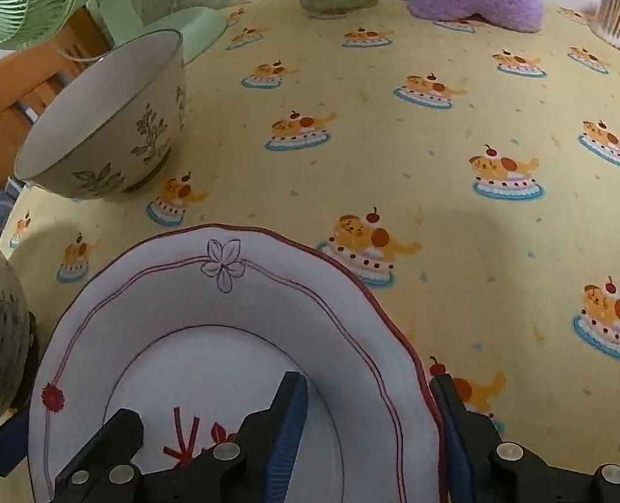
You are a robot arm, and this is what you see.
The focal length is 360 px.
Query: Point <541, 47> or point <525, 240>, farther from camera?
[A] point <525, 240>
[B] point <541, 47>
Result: B
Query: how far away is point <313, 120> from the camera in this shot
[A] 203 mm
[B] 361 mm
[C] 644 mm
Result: A
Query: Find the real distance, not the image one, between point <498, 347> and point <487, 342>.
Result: 5 mm
